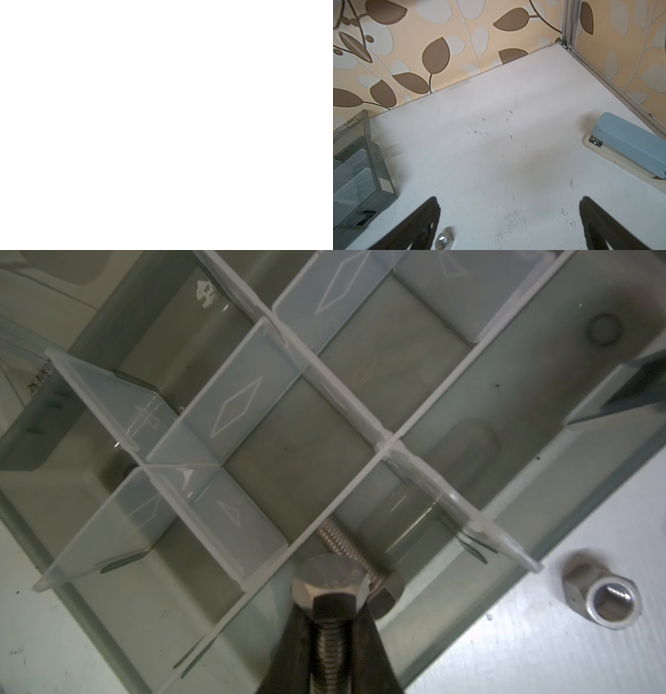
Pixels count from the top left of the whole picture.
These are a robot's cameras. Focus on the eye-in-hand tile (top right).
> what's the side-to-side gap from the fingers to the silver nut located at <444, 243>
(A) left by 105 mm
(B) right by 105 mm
A
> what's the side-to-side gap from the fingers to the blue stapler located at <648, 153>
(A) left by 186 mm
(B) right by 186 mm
B
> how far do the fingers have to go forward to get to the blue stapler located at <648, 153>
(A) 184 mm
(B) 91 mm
B
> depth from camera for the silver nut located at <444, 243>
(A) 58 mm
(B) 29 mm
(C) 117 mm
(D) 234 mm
D
